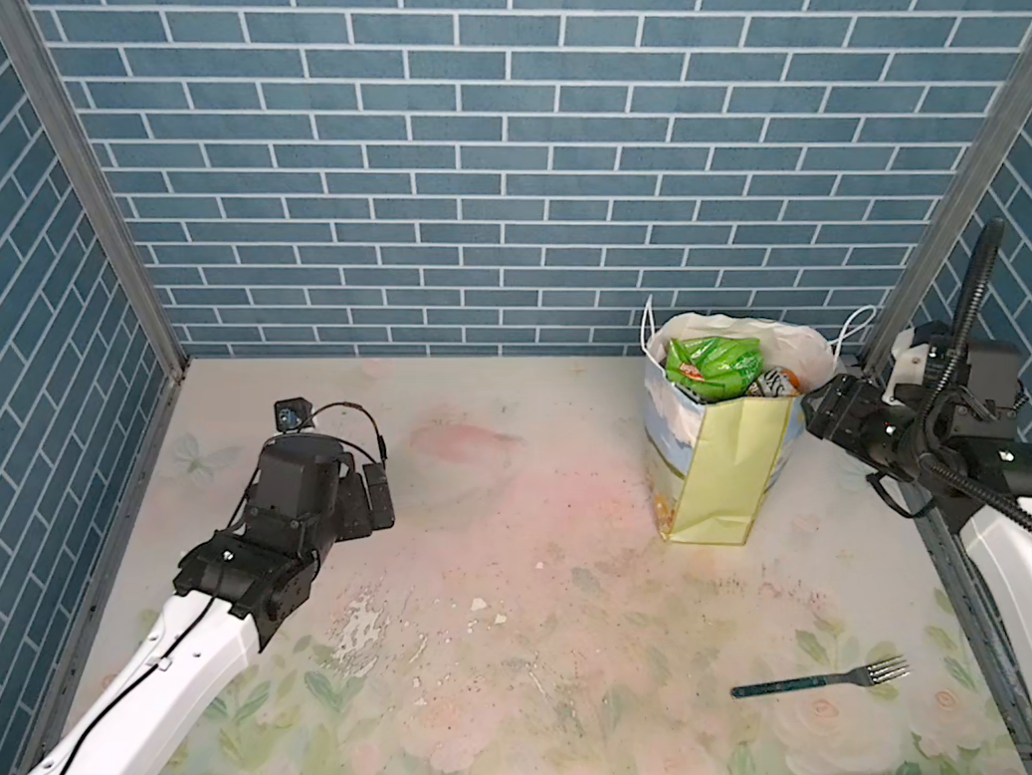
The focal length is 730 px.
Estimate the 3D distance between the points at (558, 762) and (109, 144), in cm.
98.1
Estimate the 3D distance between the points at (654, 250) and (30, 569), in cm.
94.9
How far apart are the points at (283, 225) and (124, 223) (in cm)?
23.2
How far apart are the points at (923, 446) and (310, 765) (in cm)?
70.7
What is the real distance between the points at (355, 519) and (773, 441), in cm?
50.2
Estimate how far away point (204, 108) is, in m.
0.955
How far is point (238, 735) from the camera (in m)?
0.853
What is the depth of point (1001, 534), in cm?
50.1
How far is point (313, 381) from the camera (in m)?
1.244
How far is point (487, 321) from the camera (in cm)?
123.4
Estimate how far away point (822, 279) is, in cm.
116.4
